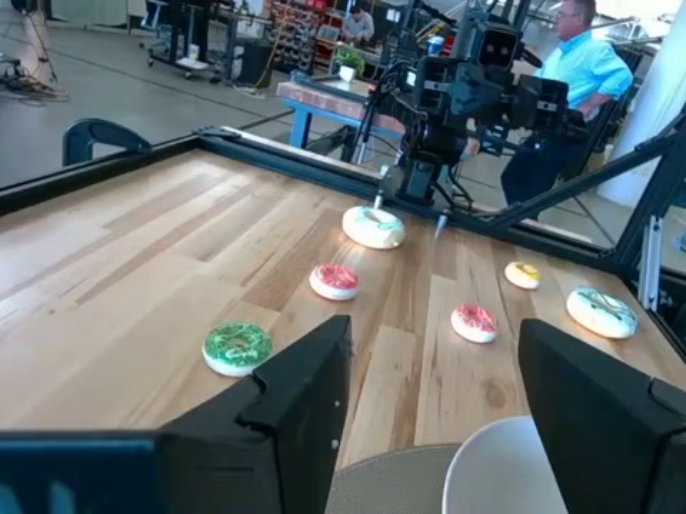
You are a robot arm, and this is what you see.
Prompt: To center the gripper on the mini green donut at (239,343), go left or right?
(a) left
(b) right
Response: (a)

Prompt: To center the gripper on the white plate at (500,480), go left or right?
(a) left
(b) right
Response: (b)

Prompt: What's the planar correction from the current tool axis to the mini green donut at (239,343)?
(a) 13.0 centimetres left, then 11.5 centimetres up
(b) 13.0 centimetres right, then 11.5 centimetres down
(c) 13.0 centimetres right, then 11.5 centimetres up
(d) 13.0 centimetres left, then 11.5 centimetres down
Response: (d)

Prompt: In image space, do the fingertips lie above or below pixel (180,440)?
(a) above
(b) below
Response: (a)

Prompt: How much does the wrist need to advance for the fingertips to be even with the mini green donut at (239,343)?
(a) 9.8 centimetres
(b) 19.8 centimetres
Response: (b)

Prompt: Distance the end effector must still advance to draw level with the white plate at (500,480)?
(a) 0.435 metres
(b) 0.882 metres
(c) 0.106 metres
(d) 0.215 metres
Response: (c)

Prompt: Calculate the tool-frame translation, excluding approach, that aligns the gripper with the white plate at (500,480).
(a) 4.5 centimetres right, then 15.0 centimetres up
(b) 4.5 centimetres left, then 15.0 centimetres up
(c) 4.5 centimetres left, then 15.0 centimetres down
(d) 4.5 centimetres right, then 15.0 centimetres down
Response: (d)

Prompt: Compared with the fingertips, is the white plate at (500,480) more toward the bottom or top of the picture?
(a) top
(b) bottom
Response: (b)

